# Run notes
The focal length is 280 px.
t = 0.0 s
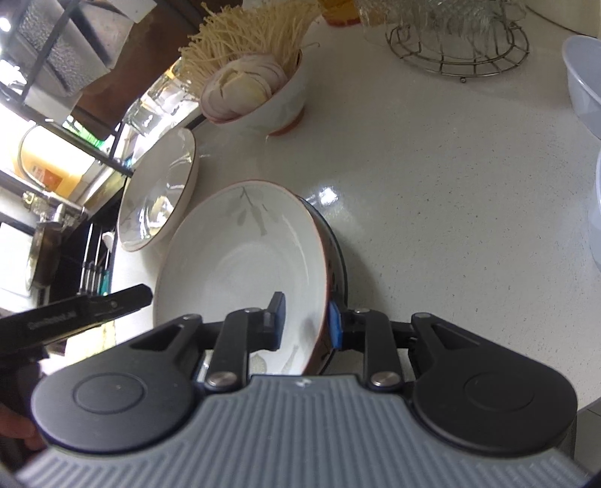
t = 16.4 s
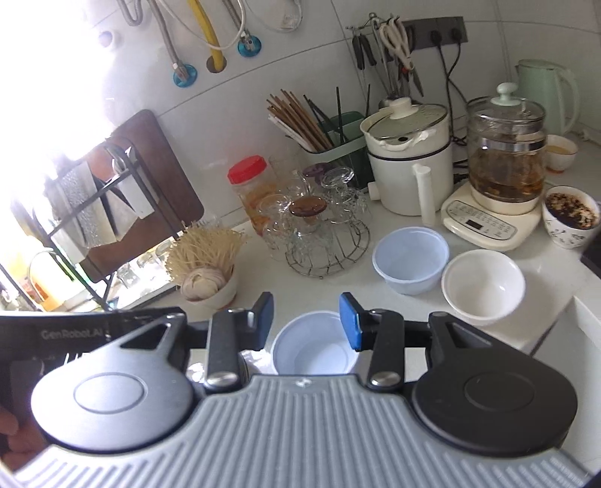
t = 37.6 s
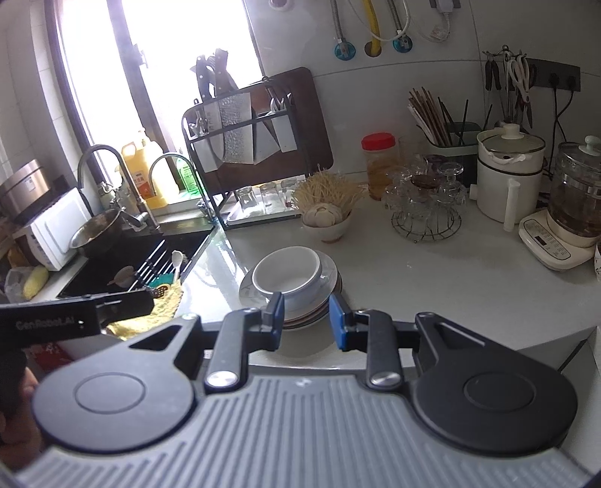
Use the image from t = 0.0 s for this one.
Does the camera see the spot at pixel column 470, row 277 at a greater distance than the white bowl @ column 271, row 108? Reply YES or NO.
NO
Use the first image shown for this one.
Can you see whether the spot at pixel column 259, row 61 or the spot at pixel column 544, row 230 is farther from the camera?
spot at pixel column 259, row 61
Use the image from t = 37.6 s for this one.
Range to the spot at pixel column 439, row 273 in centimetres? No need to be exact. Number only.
48
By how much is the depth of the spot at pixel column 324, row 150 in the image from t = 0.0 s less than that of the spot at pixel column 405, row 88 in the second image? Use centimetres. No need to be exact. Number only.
29
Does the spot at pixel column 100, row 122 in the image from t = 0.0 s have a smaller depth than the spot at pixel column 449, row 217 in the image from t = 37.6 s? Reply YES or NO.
YES
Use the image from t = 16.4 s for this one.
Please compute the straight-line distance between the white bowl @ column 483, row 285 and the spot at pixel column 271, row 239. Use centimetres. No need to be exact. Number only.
36
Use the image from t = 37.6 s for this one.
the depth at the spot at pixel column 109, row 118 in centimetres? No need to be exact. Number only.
101
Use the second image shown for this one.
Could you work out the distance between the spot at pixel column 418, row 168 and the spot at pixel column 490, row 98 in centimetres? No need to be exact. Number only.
19
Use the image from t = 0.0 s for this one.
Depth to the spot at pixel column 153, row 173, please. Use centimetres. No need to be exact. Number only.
39
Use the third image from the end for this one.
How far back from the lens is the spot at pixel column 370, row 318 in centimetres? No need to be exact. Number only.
9
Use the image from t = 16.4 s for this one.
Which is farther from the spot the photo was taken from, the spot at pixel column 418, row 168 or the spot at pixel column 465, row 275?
spot at pixel column 418, row 168
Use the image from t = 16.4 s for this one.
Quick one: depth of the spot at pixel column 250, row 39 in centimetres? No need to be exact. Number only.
50
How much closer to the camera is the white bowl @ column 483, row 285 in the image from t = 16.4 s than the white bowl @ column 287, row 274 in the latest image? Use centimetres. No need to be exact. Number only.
18
